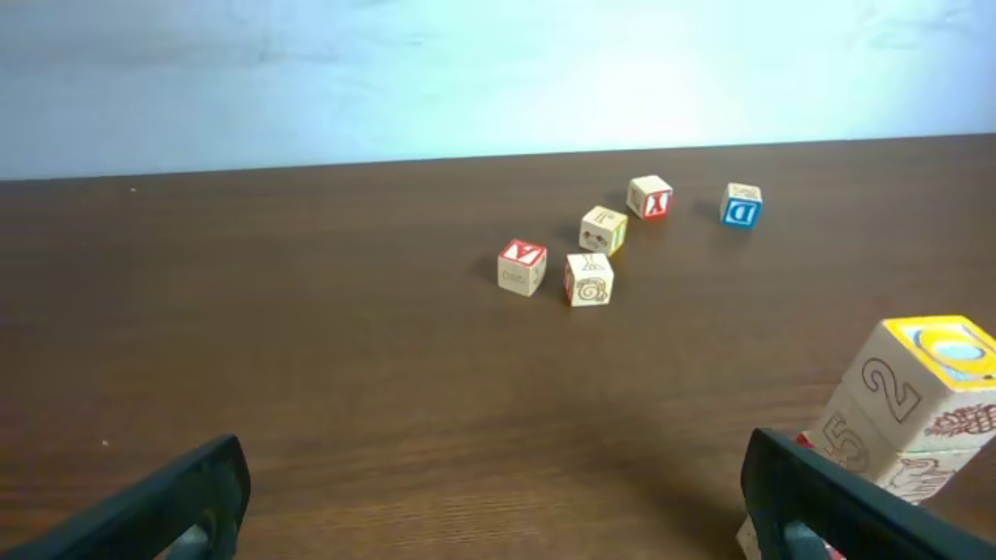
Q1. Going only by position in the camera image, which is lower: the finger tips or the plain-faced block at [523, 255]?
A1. the finger tips

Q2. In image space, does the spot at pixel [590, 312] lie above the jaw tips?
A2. yes

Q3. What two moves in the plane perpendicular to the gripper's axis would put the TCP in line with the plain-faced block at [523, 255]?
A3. right 0.8 in, down 3.3 in

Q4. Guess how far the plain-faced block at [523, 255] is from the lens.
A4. 15.7 in

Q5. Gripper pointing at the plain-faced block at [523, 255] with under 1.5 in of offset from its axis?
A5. no

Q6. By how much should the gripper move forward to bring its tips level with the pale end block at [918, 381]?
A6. 2.0 in

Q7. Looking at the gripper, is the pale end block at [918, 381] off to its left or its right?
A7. right

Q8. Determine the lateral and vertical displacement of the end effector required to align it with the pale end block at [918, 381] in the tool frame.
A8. right 5.0 in, down 0.8 in

